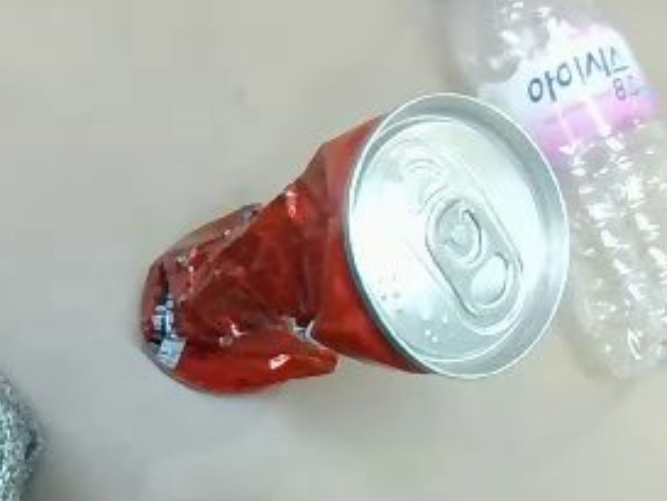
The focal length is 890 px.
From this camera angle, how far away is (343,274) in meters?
0.15

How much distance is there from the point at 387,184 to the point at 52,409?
5.32 inches

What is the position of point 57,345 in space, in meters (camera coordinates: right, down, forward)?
(-0.079, 0.027, 0.245)

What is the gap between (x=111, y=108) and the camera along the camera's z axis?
268mm

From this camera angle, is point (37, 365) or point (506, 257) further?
point (37, 365)

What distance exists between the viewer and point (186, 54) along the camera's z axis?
0.28m

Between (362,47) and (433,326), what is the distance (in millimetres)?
167

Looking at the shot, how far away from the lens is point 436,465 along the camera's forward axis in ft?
0.90

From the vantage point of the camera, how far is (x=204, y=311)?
0.706 ft

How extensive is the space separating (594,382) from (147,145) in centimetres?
17.0

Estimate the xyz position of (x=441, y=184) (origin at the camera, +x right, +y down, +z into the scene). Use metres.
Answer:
(0.020, -0.012, 0.160)

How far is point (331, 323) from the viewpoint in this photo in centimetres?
16.1

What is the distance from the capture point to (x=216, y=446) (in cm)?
25.3

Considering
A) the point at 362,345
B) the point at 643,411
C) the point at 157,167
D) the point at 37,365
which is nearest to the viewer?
the point at 362,345

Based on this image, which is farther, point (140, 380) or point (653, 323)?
point (653, 323)

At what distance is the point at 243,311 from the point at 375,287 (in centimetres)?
5.7

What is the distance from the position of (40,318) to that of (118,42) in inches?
3.64

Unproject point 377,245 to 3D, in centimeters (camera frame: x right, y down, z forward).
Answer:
(0.8, -0.1, 15.3)

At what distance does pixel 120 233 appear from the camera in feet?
0.85

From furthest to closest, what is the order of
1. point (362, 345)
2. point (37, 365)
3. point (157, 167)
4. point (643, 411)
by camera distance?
point (643, 411), point (157, 167), point (37, 365), point (362, 345)

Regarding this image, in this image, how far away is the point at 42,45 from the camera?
26.6 centimetres

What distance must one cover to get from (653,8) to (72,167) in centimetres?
24.7
